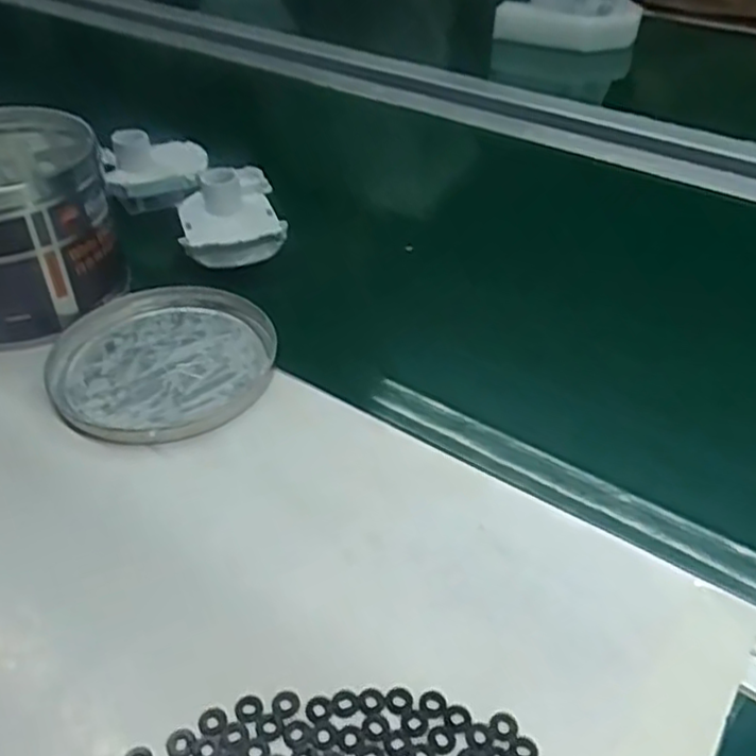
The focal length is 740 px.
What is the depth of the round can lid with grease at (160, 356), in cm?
44.8
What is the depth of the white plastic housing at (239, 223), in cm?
54.8
